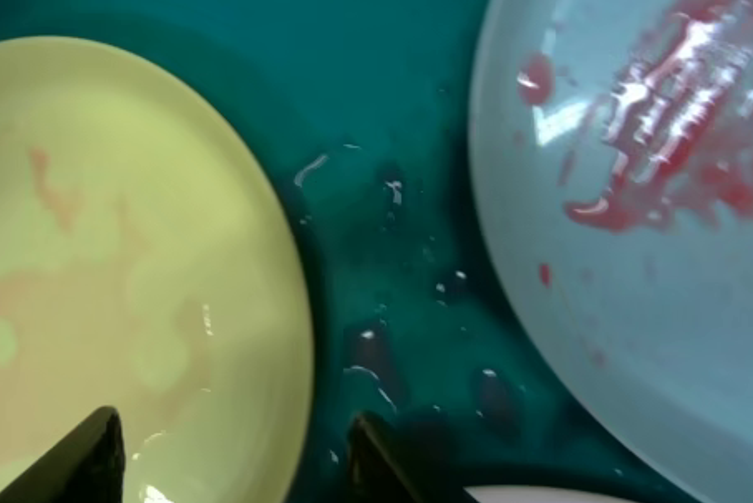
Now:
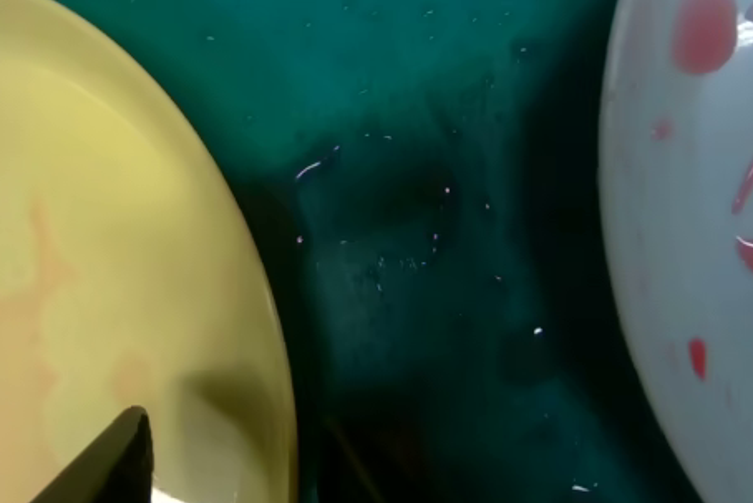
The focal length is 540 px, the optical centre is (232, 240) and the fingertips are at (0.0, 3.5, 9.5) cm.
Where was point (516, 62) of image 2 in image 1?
[438, 99]
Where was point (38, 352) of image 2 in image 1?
[124, 308]
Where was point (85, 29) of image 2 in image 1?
[169, 78]
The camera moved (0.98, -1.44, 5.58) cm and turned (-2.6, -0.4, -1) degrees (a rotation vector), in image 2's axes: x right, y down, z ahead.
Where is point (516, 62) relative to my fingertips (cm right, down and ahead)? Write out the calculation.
Match in image 1: (438, 99)
Lens distortion: small
With the camera's turn undone = (438, 99) rotated by (2.6, 0.4, 1) degrees = (448, 76)
Parallax in x = 448 − 516 = -68 px
Pixels from centre = 448 − 232 = 216 px
Depth = (focal length × move right − pixels from centre × move ahead) ÷ parallax = (540 × 0.98 − 216 × 5.58) ÷ (-68) = (529.2 − 1205.28) ÷ (-68) = -676.08 ÷ (-68) = 9.9 cm
Right of the camera = (x − centre x) × depth ÷ focal length = (516 − 232) × 9.9 ÷ 540 = 5.2 cm
Down from the camera = (y − centre y) × depth ÷ focal length = (62 − 240) × 9.9 ÷ 540 = -3.3 cm
From the fingertips = (right, down, depth) − fingertips = (5.2, -3.3, 9.9) − (0.0, 3.5, 9.5) = (5.2, -6.8, 0.4) cm
If I closed now, would that point be between the fingertips? no
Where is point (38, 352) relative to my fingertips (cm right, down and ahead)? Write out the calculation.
Match in image 1: (124, 308)
Lens distortion: small
With the camera's turn undone = (124, 308) rotated by (2.6, 0.4, 1) degrees = (127, 281)
Parallax in x = 127 − 38 = 89 px
Pixels from centre = 127 − 232 = -105 px
Depth = (focal length × move right − pixels from centre × move ahead) ÷ parallax = (540 × 0.98 − (-105) × 5.58) ÷ 89 = (529.2 − (-585.9)) ÷ 89 = 1115.1 ÷ 89 = 12.5 cm
Right of the camera = (x − centre x) × depth ÷ focal length = (38 − 232) × 12.5 ÷ 540 = -4.5 cm
Down from the camera = (y − centre y) × depth ÷ focal length = (352 − 240) × 12.5 ÷ 540 = 2.6 cm
From the fingertips = (right, down, depth) − fingertips = (-4.5, 2.6, 12.5) − (0.0, 3.5, 9.5) = (-4.5, -0.9, 3.0) cm
If I closed now, would that point be between the fingertips? no
